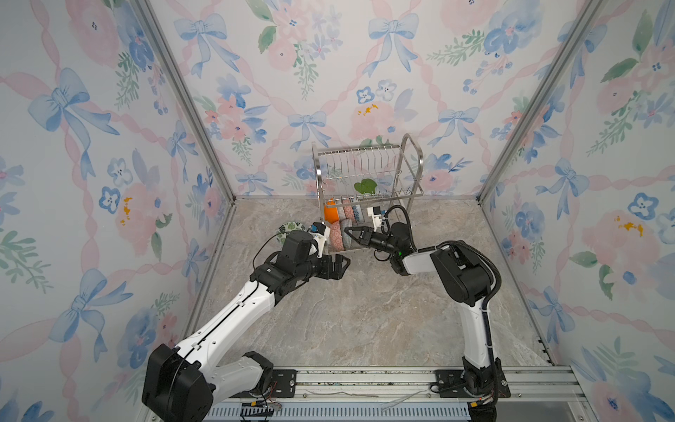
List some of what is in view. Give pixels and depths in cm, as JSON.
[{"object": "green leaf pattern bowl", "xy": [283, 229], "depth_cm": 106.0}, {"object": "white bowl orange outside", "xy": [332, 216], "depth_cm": 100.9}, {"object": "green leaf-shaped dish", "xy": [366, 185], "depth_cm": 88.2}, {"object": "aluminium base rail", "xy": [538, 385], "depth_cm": 76.9}]
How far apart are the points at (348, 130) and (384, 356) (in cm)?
80.3
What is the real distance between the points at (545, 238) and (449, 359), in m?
0.524
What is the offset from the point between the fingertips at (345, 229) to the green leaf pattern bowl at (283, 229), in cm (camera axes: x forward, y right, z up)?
12.6, -24.9, -0.2
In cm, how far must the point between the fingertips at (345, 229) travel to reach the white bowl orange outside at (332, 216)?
10.2
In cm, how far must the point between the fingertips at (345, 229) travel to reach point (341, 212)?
9.5
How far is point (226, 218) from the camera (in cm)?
120.8
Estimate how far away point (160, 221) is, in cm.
77.8
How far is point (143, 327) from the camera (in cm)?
71.6
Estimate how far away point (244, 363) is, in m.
0.621
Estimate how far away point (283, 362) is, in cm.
79.5
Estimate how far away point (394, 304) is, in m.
0.911
